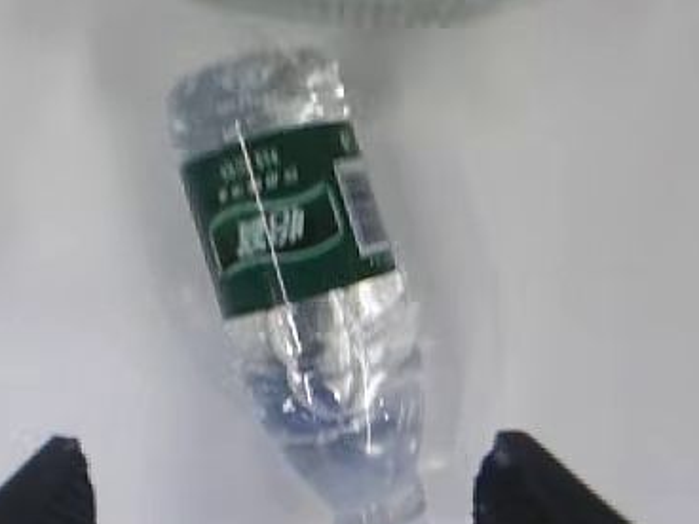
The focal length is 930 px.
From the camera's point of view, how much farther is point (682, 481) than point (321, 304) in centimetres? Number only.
5.1
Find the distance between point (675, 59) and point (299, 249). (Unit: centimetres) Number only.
15.6
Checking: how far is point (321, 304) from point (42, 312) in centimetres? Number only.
12.0
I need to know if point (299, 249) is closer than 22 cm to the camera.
Nope.
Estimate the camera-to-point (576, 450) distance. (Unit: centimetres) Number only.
33.4
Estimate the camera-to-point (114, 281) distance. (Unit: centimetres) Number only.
33.8
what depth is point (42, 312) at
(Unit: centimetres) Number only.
33.9
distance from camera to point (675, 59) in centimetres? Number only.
33.7
